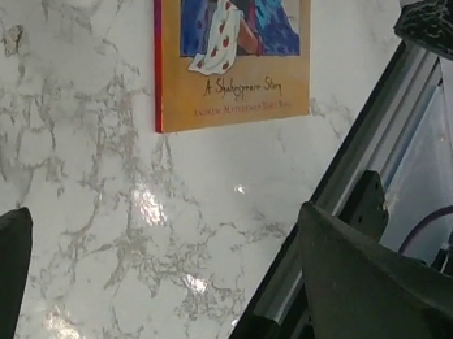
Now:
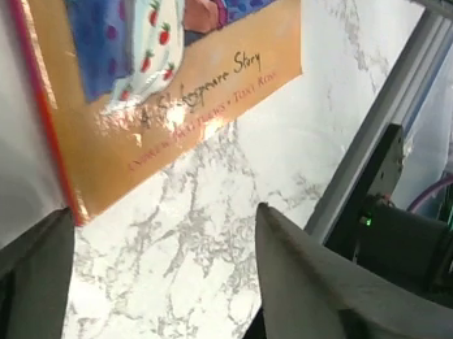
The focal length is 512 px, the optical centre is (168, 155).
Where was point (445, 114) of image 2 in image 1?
[442, 168]
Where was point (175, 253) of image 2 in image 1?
[122, 263]
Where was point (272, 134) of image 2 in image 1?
[219, 166]
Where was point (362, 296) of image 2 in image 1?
on the gripper
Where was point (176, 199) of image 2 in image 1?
[119, 212]
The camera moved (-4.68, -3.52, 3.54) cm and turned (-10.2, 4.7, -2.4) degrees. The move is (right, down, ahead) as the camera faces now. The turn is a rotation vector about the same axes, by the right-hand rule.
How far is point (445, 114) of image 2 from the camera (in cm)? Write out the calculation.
Same point in image 1: (442, 168)
Lens distortion: small
With the camera's turn undone = (442, 168) rotated by (10.2, -4.7, 2.4) degrees = (393, 88)
Parallax in x = 393 - 445 = -52 px
Pixels from centre = 393 - 168 = 225 px
Depth = (focal length * move right - pixels from centre * move ahead) / parallax = (512 * (-4.68) - 225 * 3.54) / (-52) = (-2396.16 - 796.5) / (-52) = -3192.66 / (-52) = 61.4 cm
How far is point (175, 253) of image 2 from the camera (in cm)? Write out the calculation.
Same point in image 1: (122, 263)
Lens distortion: small
With the camera's turn undone = (122, 263) rotated by (10.2, -4.7, 2.4) degrees = (78, 168)
Parallax in x = 78 - 175 = -97 px
Pixels from centre = 78 - 168 = -90 px
Depth = (focal length * move right - pixels from centre * move ahead) / parallax = (512 * (-4.68) - (-90) * 3.54) / (-97) = (-2396.16 - (-318.6)) / (-97) = -2077.56 / (-97) = 21.4 cm
